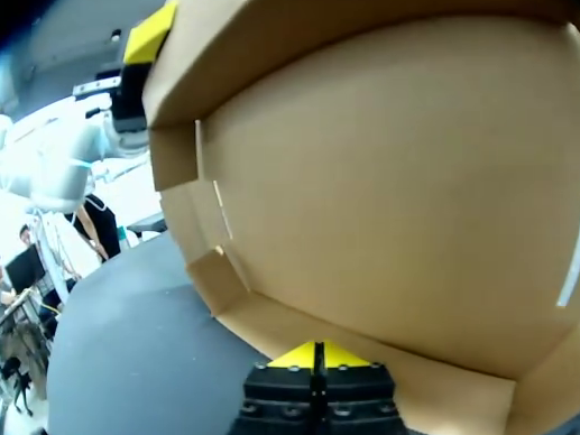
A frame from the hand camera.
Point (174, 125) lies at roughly 15 centimetres from the camera.
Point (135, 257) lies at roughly 43 centimetres from the camera.
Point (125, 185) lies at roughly 193 centimetres from the camera.
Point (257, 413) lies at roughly 5 centimetres from the camera.
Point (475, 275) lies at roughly 6 centimetres from the camera.
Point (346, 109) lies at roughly 8 centimetres from the camera.
